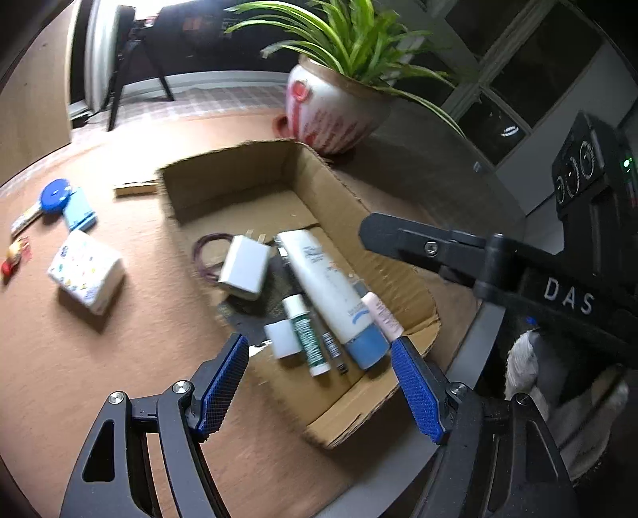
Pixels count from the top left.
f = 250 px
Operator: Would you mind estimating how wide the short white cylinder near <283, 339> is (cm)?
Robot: 2.2 cm
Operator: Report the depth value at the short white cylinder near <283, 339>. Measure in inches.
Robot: 7.7 in
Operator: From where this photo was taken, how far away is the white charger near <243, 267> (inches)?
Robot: 7.8 in
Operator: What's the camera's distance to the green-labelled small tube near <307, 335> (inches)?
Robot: 7.9 in
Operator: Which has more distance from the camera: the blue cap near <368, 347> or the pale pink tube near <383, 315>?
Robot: the pale pink tube
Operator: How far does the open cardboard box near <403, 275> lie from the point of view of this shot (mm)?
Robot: 239 mm
